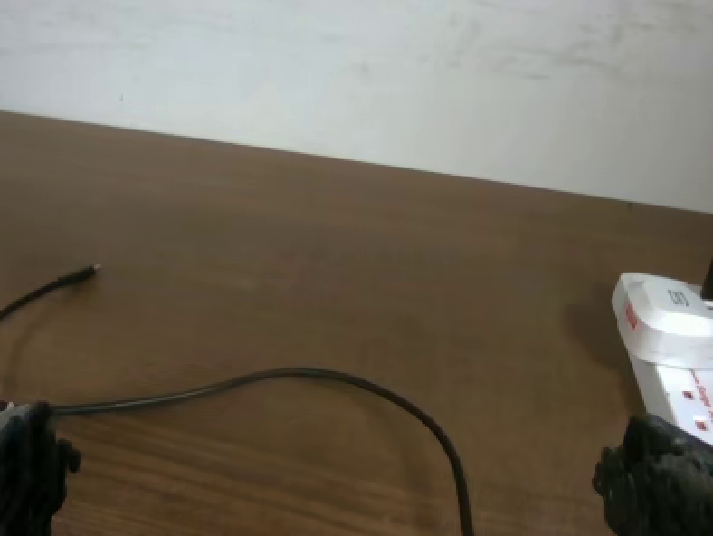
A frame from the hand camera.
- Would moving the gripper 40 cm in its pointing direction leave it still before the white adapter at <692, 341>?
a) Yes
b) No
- b
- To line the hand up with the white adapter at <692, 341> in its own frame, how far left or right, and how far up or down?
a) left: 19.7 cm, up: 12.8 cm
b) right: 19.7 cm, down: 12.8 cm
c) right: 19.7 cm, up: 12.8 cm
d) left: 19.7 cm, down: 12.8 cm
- b
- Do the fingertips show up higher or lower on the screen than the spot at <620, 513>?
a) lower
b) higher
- b
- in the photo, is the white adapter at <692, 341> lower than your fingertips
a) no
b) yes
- a
